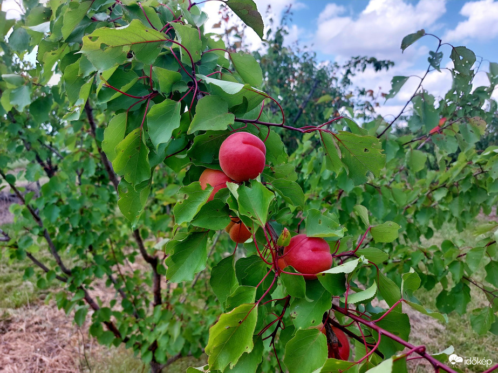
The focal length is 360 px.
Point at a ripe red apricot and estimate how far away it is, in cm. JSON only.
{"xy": [307, 255], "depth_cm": 32.6}
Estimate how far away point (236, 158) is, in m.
0.338
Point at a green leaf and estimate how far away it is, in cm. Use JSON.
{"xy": [122, 44], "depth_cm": 34.5}
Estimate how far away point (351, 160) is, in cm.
40.0
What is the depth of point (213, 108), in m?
0.348
